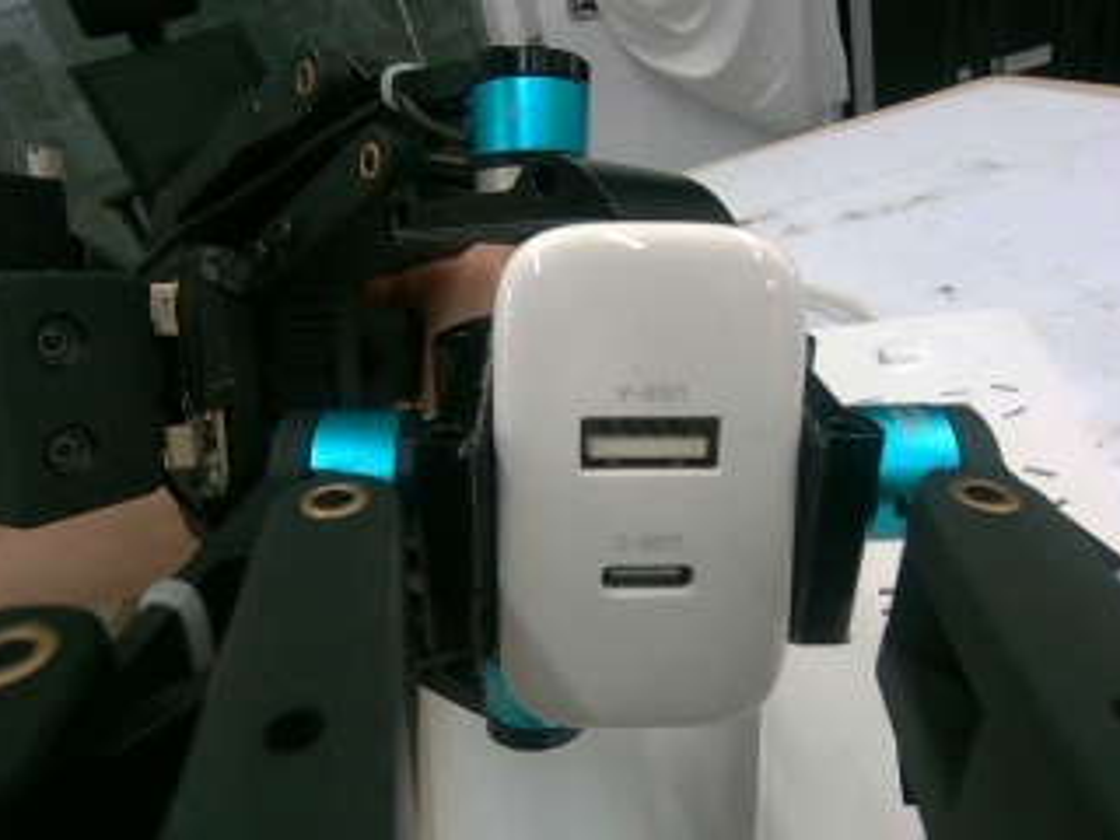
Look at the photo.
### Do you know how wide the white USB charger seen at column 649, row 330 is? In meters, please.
0.034 m.

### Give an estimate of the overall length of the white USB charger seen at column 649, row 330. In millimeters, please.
58 mm.

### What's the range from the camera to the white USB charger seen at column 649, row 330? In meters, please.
0.083 m.

